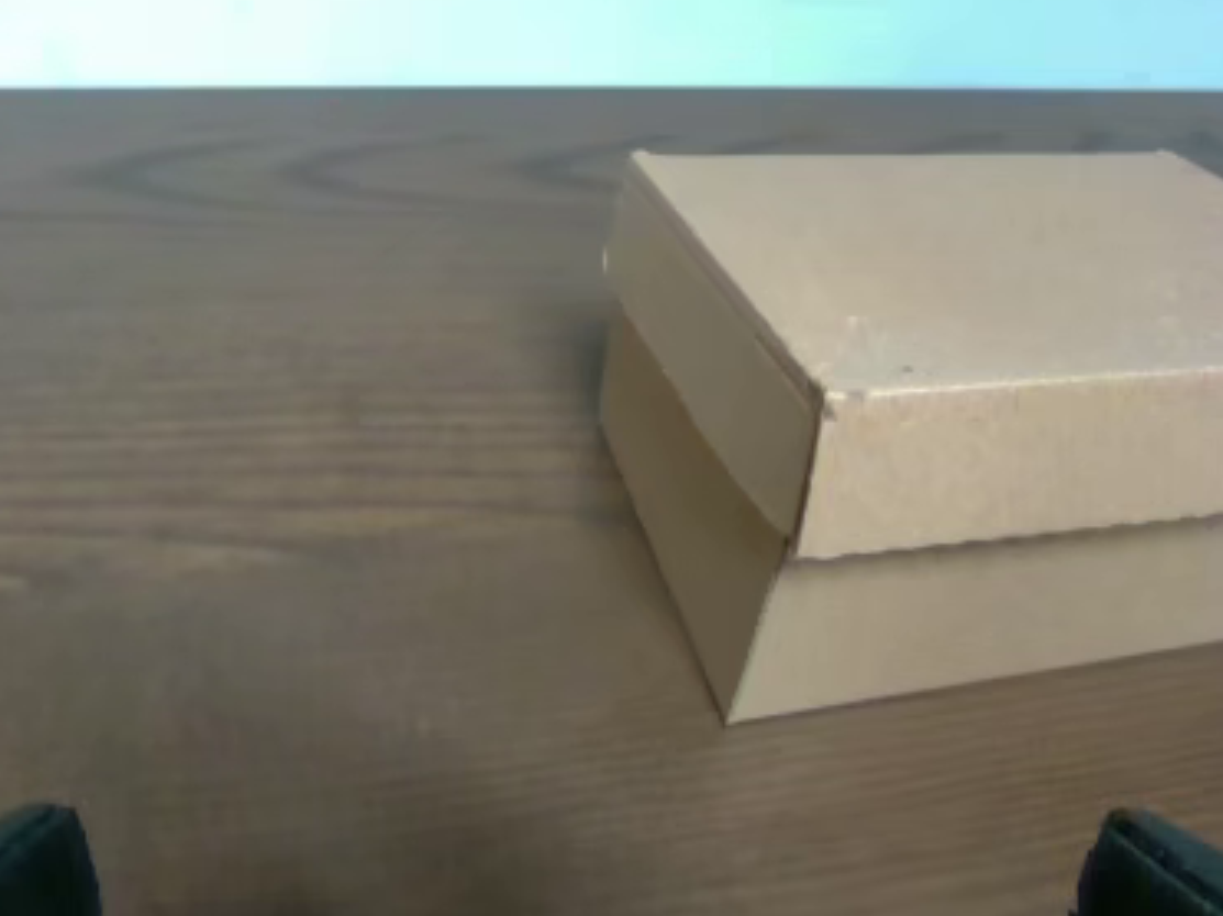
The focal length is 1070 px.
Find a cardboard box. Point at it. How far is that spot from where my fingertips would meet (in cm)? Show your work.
Where the fingertips would meet: pixel (566, 868), depth ≈ 9.5 cm
Cardboard box: pixel (1026, 403), depth ≈ 22.7 cm
Forward = object depth - fingertip depth = 22.7 - 9.5 = 13.2 cm
Right of the fingertips ≈ 9.6 cm
Down from the fingertips ≈ -5.2 cm
Total distance = √(forward² + right² + down²) = √(13.2² + 9.6² + (-5.2)²) = 17.1 cm
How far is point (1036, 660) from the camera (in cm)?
31.2
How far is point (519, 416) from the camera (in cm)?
37.8
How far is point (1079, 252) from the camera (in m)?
0.282
